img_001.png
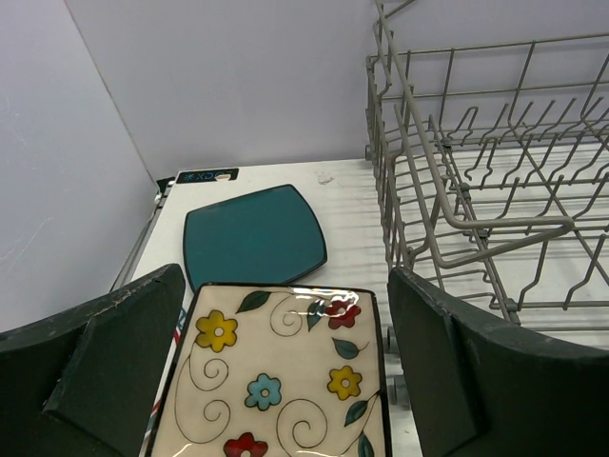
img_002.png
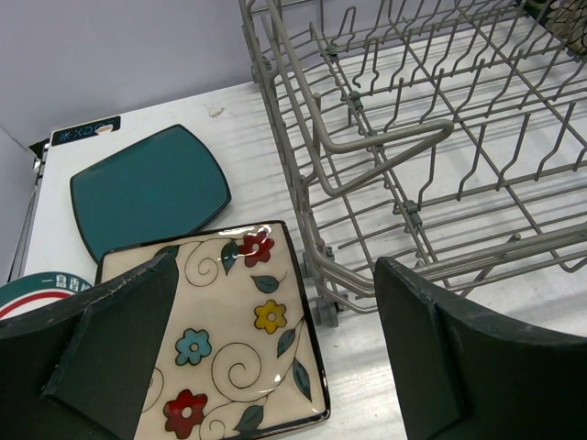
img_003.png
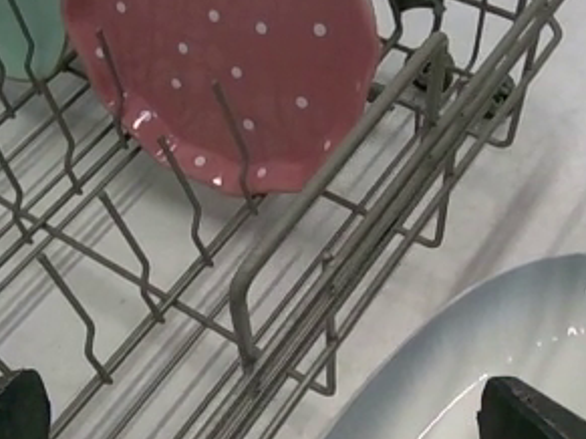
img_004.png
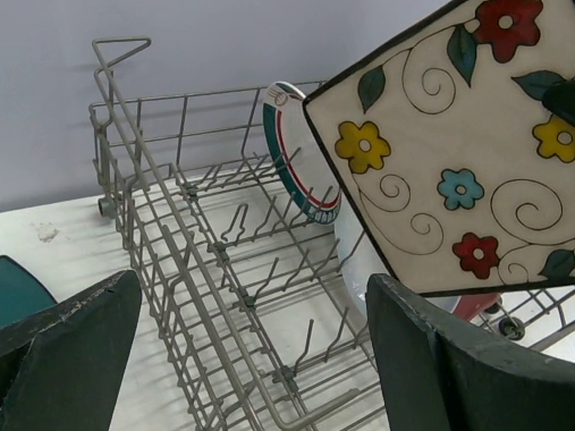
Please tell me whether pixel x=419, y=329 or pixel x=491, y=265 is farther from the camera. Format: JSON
{"value": "pixel x=491, y=265"}
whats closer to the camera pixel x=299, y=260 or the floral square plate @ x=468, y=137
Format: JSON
{"value": "floral square plate @ x=468, y=137"}
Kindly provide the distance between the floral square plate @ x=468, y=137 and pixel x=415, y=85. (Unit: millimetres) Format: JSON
{"value_mm": 52}
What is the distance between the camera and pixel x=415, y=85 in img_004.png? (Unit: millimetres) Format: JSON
{"value_mm": 322}
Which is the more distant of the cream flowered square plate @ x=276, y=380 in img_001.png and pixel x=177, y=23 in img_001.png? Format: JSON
{"value": "pixel x=177, y=23 in img_001.png"}
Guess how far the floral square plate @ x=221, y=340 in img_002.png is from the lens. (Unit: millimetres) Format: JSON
{"value_mm": 346}
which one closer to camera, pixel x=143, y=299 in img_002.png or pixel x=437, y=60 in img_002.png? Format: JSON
{"value": "pixel x=143, y=299 in img_002.png"}
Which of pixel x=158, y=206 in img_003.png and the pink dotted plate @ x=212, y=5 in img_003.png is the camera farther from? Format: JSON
{"value": "pixel x=158, y=206 in img_003.png"}
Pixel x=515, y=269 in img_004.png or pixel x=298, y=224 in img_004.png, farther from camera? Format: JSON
{"value": "pixel x=298, y=224 in img_004.png"}
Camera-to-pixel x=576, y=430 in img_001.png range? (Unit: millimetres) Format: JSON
{"value_mm": 52}
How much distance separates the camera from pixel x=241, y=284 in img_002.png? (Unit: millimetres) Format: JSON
{"value_mm": 372}
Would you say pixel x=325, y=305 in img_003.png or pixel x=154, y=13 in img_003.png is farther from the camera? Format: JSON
{"value": "pixel x=154, y=13 in img_003.png"}
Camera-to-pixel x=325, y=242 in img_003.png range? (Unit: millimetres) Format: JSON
{"value_mm": 488}
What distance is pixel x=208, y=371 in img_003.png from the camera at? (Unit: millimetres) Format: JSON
{"value_mm": 437}
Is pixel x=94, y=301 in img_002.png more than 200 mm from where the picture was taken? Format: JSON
{"value": false}
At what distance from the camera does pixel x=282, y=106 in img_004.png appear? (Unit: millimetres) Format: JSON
{"value_mm": 626}
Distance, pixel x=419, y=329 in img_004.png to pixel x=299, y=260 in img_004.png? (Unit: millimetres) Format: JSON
{"value_mm": 536}
